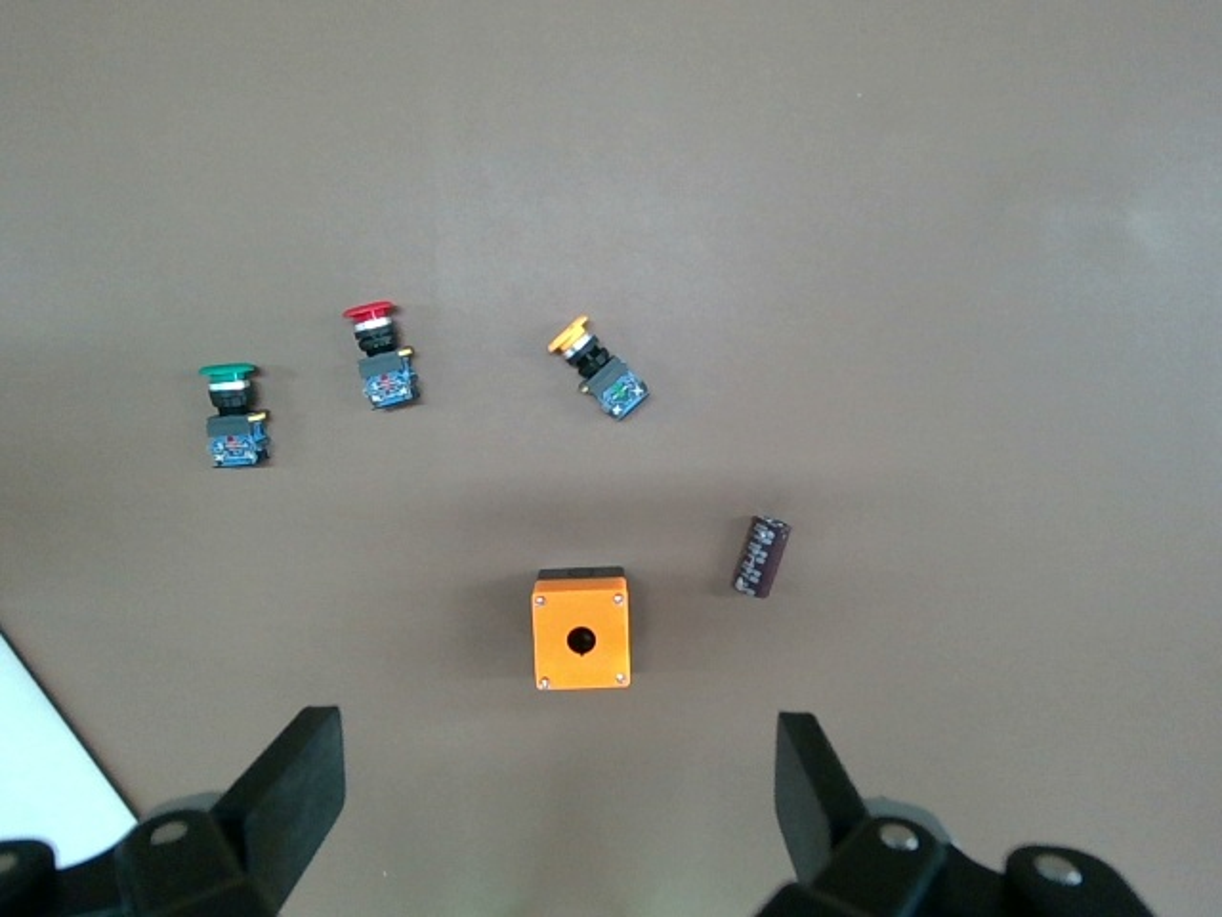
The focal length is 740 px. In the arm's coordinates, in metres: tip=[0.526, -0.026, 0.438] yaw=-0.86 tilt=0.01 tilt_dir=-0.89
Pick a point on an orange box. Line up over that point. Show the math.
Orange box: pixel (579, 602)
Spot straight below the gripper: (589, 472)
Error right in the image ≈ -0.009 m
Error up in the image ≈ -0.091 m
Image right, in the arm's axes = (cos(yaw), sin(yaw)) = (cos(-0.86), sin(-0.86)) = (0.652, -0.758)
Image up, in the arm's axes = (-sin(yaw), cos(yaw)) = (0.758, 0.652)
Move = error right * image right + error up * image up = -0.009 * (0.652, -0.758) + (-0.091) * (0.758, 0.652) = (-0.075, -0.053) m
Target = tip + move = (0.526, -0.026) + (-0.075, -0.053) = (0.451, -0.079) m
Distance to move = sqrt((-0.075)^2 + (-0.053)^2) = 0.092 m
Already lined up (within 0.02 m)? 0.092 >= 0.02, so no
